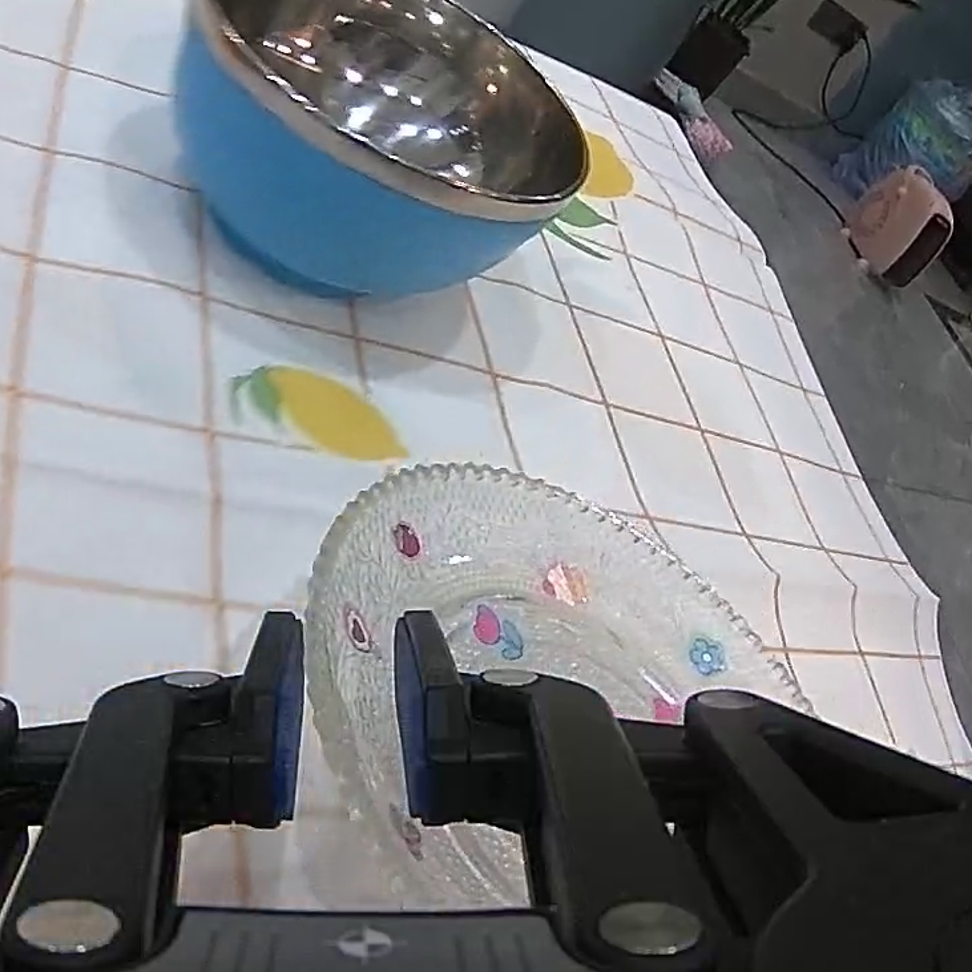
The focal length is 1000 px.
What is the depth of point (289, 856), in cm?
18.7
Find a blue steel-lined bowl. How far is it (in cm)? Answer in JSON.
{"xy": [361, 182], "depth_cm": 24.0}
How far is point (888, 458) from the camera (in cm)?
141.8
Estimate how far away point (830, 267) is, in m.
1.818
